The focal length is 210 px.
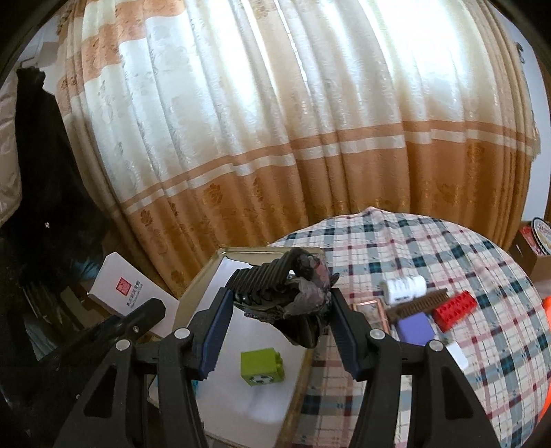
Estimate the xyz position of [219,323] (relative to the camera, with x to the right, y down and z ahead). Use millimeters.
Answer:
(-27, 39, 89)

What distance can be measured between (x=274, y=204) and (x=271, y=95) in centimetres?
35.1

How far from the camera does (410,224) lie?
1.197 ft

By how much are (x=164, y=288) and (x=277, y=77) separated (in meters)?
1.18

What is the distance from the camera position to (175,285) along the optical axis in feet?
3.34

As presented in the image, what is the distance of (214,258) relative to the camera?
0.37 m

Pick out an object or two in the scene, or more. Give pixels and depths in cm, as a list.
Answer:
- dark ridged toy [276, 293]: 9.3 cm

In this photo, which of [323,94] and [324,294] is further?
[323,94]

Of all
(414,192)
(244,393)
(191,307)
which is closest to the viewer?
(244,393)

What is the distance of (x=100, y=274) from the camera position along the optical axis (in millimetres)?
111

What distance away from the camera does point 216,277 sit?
36.0 cm

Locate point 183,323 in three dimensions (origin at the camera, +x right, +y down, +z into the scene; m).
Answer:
(-0.144, 0.131, 0.282)

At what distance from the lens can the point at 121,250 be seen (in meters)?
0.98

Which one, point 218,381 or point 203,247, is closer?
point 218,381

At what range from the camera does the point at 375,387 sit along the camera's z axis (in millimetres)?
49

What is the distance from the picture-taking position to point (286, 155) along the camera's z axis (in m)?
0.56

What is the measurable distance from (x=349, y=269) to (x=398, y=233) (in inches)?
5.15

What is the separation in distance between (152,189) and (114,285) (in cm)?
83.5
